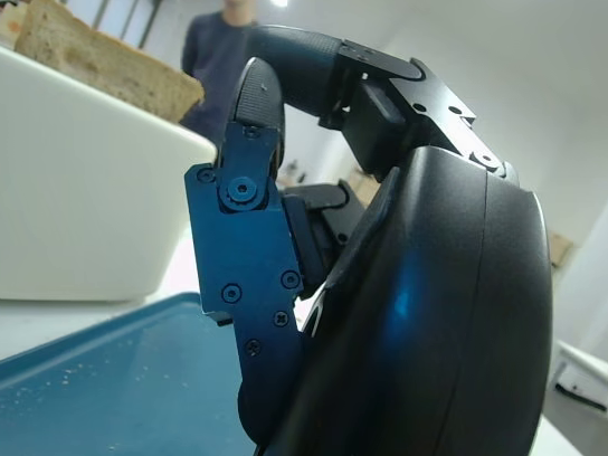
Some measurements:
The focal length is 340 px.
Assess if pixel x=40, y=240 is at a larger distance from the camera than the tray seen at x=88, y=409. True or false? true
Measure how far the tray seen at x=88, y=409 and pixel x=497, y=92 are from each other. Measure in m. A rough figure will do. 3.78 m
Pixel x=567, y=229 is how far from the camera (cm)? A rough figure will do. 308 cm
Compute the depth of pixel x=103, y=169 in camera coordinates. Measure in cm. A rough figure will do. 25 cm
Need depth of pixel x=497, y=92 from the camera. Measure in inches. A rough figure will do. 123 in
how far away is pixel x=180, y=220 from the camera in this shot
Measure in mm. 314 mm
